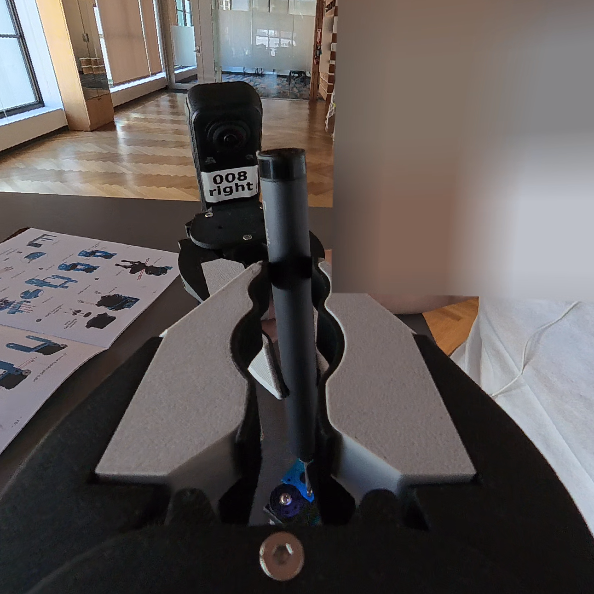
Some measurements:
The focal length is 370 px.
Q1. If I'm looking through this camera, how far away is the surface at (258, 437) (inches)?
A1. It's roughly 3 in from the lens.

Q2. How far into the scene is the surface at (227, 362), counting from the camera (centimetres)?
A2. Close to 9 cm.

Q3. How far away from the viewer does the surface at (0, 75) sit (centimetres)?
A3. Roughly 467 cm from the viewpoint.

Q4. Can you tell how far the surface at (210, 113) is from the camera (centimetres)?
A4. Estimated at 21 cm.

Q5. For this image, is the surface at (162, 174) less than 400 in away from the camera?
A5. Yes.

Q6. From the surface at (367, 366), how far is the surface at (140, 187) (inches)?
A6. approx 165 in

